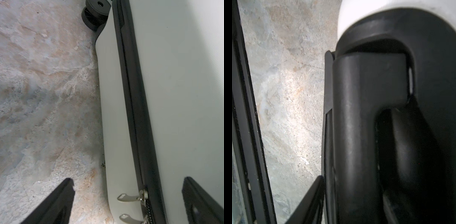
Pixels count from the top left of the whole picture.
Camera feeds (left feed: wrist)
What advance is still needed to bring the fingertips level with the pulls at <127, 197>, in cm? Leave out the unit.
3.4

